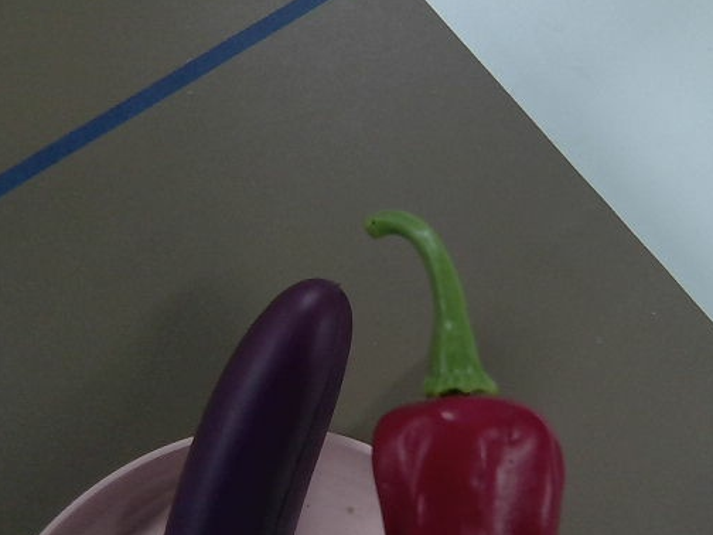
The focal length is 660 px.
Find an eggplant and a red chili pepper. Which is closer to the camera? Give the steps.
Eggplant: at (269, 412), depth ≈ 20.7 cm
Red chili pepper: at (470, 474), depth ≈ 12.6 cm
Comparison: 12.6 < 20.7
Answer: red chili pepper
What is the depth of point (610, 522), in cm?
26.9
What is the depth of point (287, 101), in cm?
32.0
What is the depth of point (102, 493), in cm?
23.9
